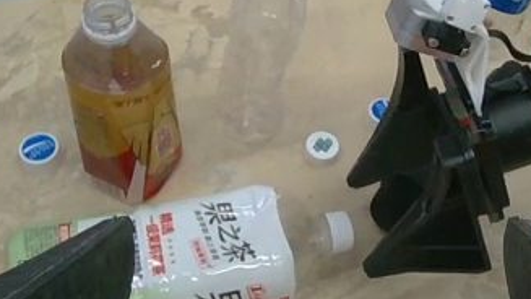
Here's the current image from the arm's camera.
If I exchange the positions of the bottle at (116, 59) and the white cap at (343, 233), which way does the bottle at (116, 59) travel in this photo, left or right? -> Right
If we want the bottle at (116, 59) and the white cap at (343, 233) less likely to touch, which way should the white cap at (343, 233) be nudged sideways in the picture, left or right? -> Right
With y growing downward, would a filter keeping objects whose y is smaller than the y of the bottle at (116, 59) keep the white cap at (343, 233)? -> No
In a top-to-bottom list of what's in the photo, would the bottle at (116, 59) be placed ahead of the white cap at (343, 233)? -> Yes
